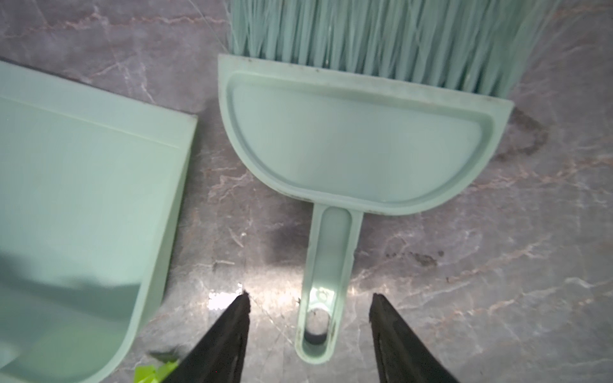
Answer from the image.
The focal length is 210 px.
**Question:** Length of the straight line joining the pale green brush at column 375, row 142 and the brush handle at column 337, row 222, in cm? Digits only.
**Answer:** 4.0

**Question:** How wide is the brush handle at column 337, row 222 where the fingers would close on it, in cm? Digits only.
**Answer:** 2.3

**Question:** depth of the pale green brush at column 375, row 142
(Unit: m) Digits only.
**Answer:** 0.100

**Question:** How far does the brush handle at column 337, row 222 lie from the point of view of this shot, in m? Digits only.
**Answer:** 0.107

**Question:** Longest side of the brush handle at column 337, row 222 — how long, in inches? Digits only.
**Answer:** 3.3

